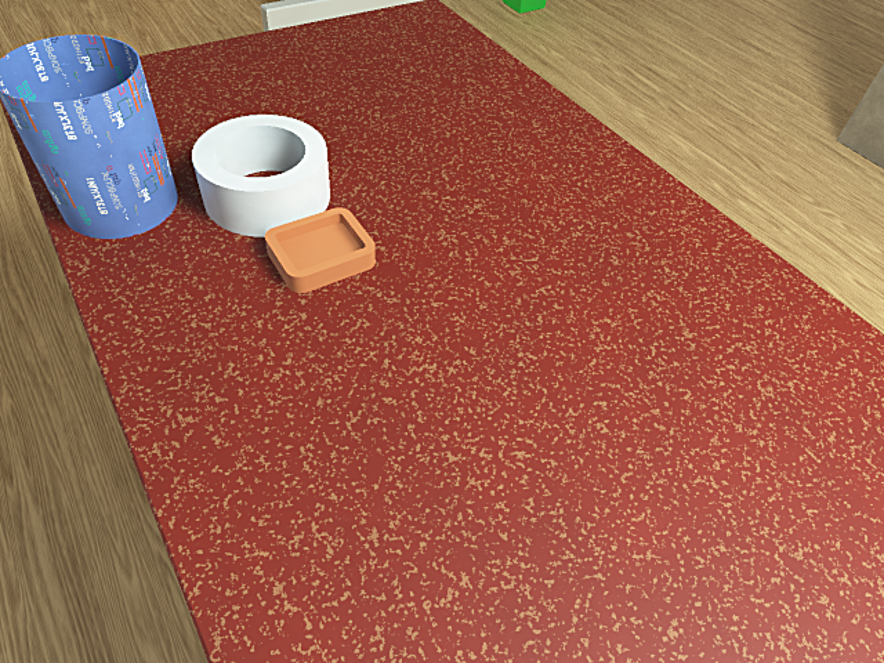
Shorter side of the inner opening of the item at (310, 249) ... 1.9 inches
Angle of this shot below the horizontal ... 50°
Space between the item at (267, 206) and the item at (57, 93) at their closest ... 0.8 inches
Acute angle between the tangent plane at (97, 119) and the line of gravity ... 1°
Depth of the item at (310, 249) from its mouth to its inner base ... 0.4 inches
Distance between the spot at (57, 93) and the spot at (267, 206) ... 7.5 inches
